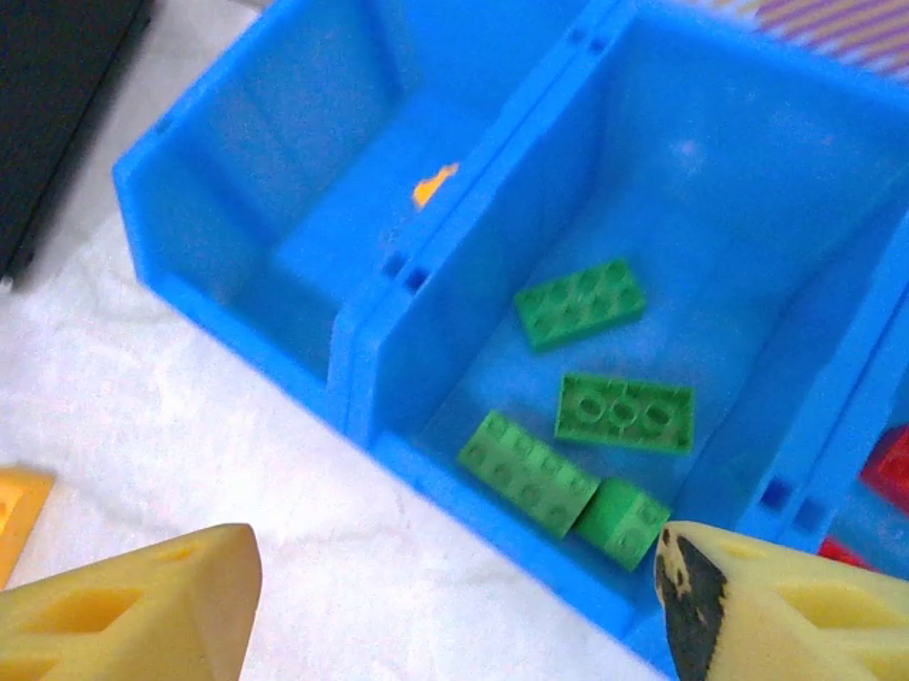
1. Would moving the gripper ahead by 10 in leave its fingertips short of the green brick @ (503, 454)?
no
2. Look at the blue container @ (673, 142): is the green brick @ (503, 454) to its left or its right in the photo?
left
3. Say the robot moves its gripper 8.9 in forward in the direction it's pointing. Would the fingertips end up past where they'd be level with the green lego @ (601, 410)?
yes
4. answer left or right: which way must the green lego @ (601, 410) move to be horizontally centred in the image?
left
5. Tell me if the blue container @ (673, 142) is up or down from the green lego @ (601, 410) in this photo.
up
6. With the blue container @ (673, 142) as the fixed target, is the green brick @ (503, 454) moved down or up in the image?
up
